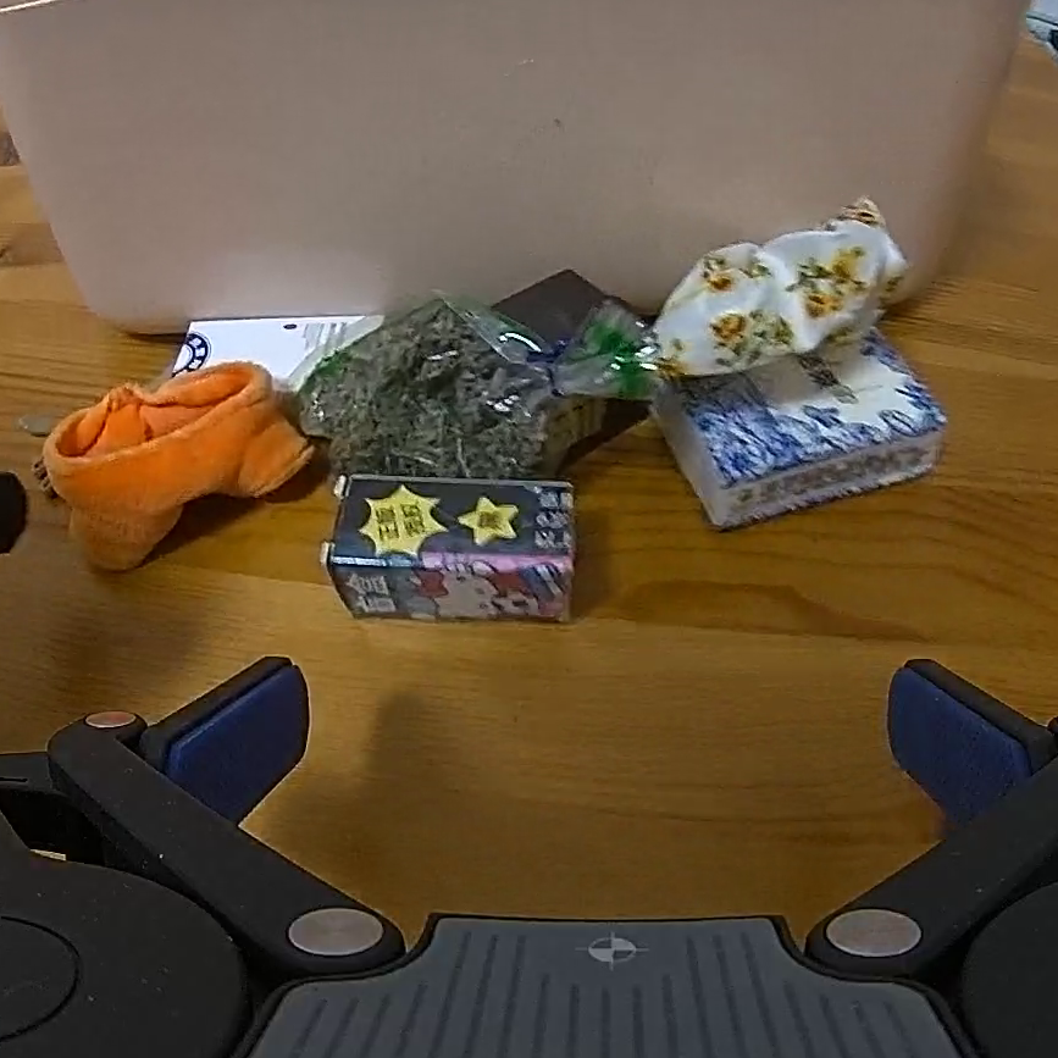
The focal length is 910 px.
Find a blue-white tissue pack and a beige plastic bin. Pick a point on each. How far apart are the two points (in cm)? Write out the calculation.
Blue-white tissue pack: pixel (809, 428), depth ~ 21.1 cm
Beige plastic bin: pixel (355, 70), depth ~ 18.6 cm
Offset in the image plane ~ 13.1 cm
Depth offset = 21.1 - 18.6 = 2.5 cm
Distance = sqrt(offset in the image plane**2 + depth offset**2) = sqrt(13.1**2 + 2.5**2) = 13.3 cm
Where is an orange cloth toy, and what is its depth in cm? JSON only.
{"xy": [131, 455], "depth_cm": 18.9}
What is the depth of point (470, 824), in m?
0.17
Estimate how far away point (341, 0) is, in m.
0.17
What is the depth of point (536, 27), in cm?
18.2
